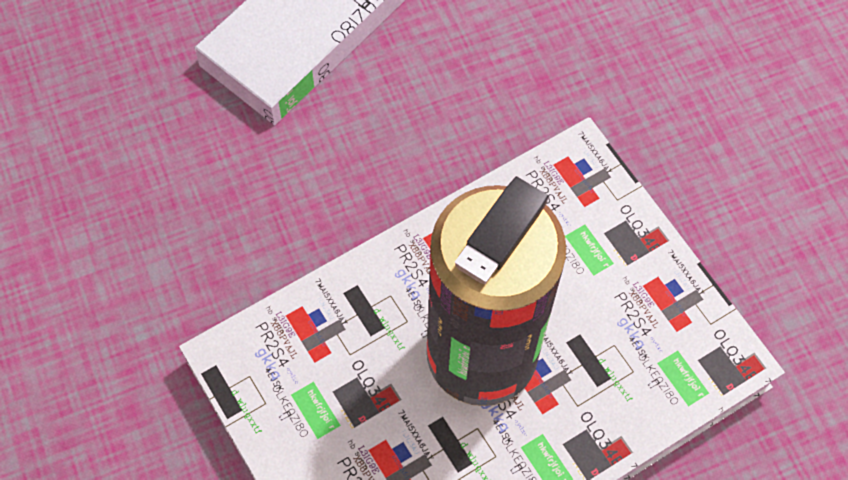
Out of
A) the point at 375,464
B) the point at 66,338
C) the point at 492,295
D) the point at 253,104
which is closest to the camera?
the point at 492,295

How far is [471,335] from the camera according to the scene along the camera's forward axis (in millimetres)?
535

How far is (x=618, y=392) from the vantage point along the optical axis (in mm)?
627

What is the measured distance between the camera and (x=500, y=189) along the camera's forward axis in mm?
521

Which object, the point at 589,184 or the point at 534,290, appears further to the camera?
the point at 589,184

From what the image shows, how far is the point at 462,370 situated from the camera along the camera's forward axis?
1.899ft

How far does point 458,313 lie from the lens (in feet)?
1.71

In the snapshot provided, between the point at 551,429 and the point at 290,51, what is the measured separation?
24.6 centimetres

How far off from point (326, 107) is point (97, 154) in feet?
0.41

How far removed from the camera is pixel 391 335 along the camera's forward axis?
0.64m

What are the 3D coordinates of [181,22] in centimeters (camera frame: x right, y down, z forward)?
(-13.5, -12.1, 73.6)

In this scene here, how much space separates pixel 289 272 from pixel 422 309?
0.254 ft

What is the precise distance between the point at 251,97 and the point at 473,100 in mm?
119

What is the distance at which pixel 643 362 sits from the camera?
0.63m

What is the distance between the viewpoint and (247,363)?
0.63m

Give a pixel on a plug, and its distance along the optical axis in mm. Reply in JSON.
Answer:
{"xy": [501, 230], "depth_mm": 504}

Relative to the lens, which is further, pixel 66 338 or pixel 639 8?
pixel 639 8

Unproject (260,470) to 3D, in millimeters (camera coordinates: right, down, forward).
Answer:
(-75, 106, 610)
